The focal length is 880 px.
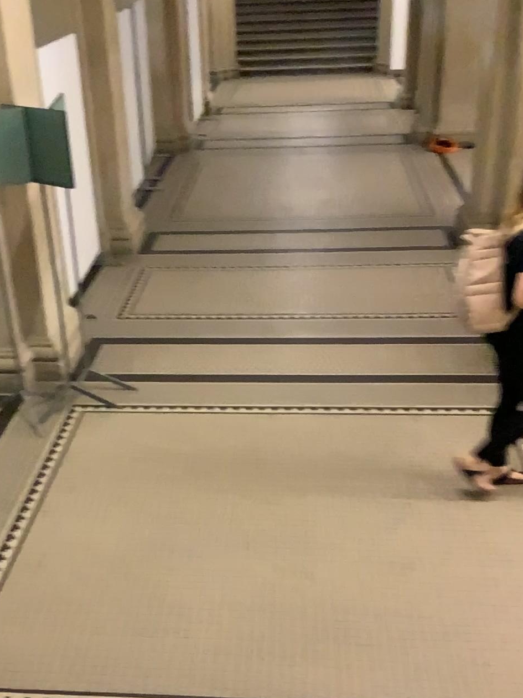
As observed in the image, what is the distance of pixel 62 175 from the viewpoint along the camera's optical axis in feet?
16.0

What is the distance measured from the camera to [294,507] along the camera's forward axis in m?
4.47

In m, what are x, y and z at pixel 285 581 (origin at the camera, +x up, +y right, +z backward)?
(-1.04, 0.11, -3.93)

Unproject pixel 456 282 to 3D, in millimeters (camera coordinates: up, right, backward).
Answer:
(306, 906, -4176)

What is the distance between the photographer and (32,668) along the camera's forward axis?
11.3ft

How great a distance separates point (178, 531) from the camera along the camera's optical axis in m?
4.30

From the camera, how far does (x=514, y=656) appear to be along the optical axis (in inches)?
137

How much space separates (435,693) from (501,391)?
1.60 metres

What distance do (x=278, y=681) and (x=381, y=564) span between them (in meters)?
0.86

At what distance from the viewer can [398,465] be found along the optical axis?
4779 mm

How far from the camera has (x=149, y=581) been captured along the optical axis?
3.95m

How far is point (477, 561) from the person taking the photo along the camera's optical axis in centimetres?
404

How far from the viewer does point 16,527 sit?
431cm

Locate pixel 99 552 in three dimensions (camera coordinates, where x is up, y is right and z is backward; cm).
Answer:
(-97, -77, -415)
